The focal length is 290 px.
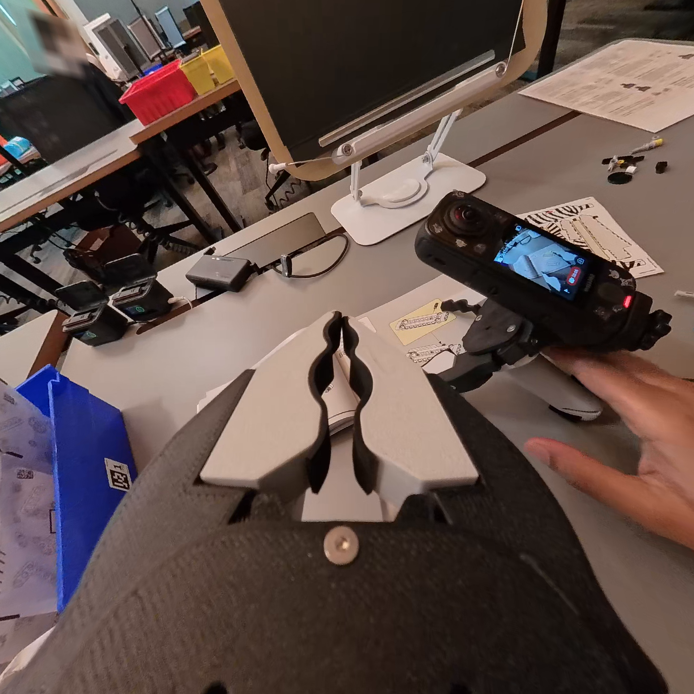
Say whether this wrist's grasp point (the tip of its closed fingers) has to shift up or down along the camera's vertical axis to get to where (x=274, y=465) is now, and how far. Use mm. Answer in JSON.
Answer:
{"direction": "down", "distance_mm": 42}

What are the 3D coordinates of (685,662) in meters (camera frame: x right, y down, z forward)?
(0.187, 0.174, 0.161)

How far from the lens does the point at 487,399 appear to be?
27.0 centimetres

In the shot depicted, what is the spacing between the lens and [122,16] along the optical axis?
4352 mm

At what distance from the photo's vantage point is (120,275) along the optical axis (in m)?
0.507

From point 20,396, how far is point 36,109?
2.426m

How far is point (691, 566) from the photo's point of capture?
0.586 ft

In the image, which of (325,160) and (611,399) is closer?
(611,399)

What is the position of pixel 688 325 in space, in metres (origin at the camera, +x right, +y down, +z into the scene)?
(0.297, -0.019, 0.253)

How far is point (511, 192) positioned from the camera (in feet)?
1.370

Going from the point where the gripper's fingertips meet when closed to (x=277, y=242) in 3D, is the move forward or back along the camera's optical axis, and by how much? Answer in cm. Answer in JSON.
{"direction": "forward", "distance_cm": 38.4}

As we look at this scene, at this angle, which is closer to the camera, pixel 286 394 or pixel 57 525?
pixel 286 394

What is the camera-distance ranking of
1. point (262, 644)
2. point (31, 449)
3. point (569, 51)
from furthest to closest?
point (569, 51) > point (31, 449) > point (262, 644)

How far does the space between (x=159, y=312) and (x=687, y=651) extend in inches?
25.98

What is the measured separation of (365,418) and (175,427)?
14.52 inches

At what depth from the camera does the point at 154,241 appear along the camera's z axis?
80.68 inches

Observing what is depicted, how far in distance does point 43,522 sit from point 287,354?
0.295 m

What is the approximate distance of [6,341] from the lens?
0.585m

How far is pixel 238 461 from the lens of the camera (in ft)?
0.223

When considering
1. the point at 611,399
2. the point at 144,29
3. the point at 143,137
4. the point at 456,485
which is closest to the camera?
the point at 456,485

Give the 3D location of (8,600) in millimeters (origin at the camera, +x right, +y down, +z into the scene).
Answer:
(-215, 161, 185)

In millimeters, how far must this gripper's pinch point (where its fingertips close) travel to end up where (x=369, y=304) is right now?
234

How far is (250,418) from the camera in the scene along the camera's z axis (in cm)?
7.9

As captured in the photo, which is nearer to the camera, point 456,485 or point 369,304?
point 456,485

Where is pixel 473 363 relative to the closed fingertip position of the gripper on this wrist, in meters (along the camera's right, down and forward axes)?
(0.084, 0.025, 0.041)

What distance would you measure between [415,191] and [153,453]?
527mm

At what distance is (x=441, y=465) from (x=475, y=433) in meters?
0.015
